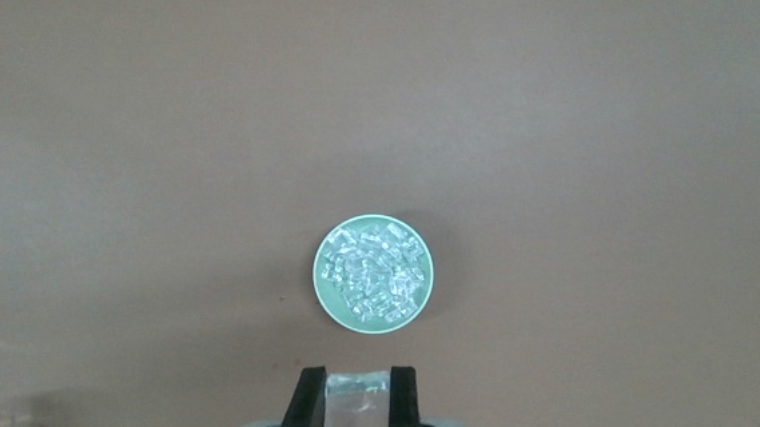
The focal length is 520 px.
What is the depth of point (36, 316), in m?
0.635
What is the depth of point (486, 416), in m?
0.635
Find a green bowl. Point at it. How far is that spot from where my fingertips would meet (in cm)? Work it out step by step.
Where the fingertips would meet: pixel (357, 395), depth: about 16.4 cm
Green bowl: pixel (330, 298), depth: about 59.1 cm
Ahead = object depth - fingertip depth = 59.1 - 16.4 = 42.7 cm
Right of the fingertips: about -5.9 cm
Down from the fingertips: about 4.4 cm
Straight-line distance = sqrt(ahead^2 + right^2 + down^2) = sqrt(42.7^2 + (-5.9)^2 + 4.4^2) = 43.3 cm
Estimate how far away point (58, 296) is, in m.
0.634
